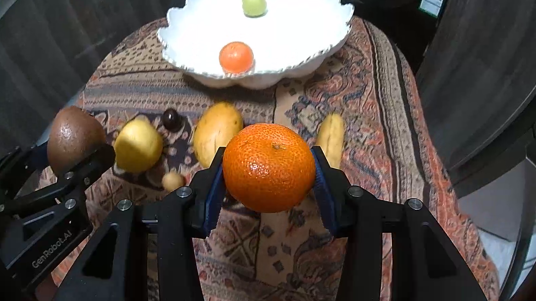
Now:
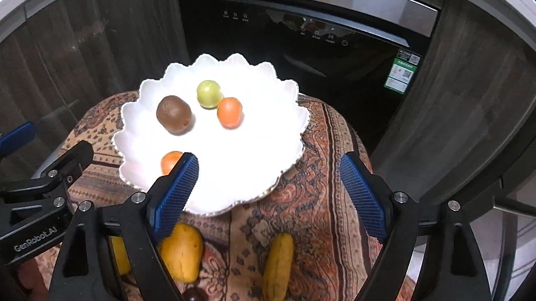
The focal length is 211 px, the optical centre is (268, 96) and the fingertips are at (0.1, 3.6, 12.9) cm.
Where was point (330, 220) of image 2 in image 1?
[378, 110]
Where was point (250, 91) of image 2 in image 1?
[294, 0]
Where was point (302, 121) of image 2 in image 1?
[346, 13]
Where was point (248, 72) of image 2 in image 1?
out of view
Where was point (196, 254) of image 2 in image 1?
[235, 131]
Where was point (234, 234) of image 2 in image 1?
[279, 118]
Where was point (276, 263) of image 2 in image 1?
[328, 139]
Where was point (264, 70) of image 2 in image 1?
out of view
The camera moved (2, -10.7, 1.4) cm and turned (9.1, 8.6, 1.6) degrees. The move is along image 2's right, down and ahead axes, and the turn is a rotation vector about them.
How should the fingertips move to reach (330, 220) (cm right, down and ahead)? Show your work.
In image 1: (378, 110)
Lens distortion: too large to triangulate
Depth ~ 22.8 cm
Right of the camera ~ 8.0 cm
Down from the camera ~ 15.9 cm
Offset = (right, down, depth) - fingertips = (8.0, 15.9, 22.8) - (0.1, 3.6, 12.9) = (7.9, 12.3, 9.9) cm
Between the fingers? no
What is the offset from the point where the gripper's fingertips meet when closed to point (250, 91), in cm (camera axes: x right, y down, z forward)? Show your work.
In image 1: (294, 0)
Lens distortion: too large to triangulate
Depth ~ 36.6 cm
Right of the camera = (x - centre x) * depth / focal length = (250 - 268) * 36.6 / 211 = -3.1 cm
Down from the camera = (y - centre y) * depth / focal length = (91 - 96) * 36.6 / 211 = -0.9 cm
Offset = (right, down, depth) - fingertips = (-3.1, -0.9, 36.6) - (0.1, 3.6, 12.9) = (-3.2, -4.5, 23.7) cm
Between the fingers? no
